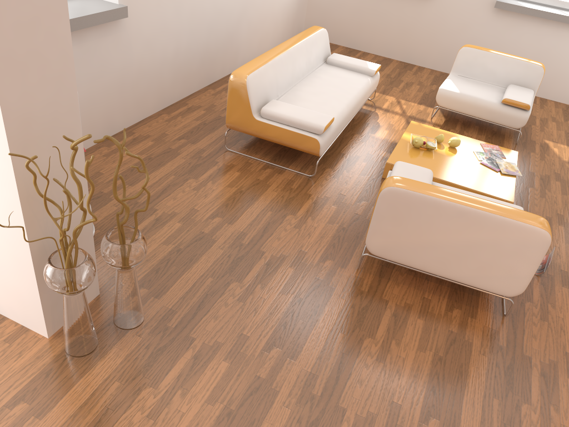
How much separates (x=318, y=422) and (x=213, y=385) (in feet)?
1.63

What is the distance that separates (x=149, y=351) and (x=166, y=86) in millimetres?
2850

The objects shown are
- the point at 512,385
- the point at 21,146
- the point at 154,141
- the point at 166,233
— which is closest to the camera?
the point at 21,146

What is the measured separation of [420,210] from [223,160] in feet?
5.94

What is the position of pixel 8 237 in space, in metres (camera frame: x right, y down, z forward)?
(-1.15, 0.10, 2.05)

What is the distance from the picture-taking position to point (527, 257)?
8.52 ft

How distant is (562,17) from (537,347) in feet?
15.5

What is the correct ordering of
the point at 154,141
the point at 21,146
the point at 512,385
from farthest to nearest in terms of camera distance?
the point at 154,141 > the point at 512,385 > the point at 21,146

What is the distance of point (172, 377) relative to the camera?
2254mm

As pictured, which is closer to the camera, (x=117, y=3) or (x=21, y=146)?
(x=21, y=146)

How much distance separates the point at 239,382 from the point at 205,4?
12.0 feet

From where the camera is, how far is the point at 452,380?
2.45m

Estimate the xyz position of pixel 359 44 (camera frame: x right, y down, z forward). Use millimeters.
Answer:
(1062, -2397, 7002)

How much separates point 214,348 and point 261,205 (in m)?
1.30

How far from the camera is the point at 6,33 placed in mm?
1599

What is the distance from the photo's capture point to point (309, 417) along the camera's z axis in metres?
2.18

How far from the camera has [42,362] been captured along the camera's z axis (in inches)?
87.7

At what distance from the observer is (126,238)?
2316 mm

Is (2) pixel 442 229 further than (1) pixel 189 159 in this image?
No

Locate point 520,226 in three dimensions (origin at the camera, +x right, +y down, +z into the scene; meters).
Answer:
(1.21, 0.06, 2.52)

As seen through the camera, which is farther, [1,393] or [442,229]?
[442,229]

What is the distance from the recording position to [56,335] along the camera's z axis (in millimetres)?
2357

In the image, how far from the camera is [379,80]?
606 centimetres
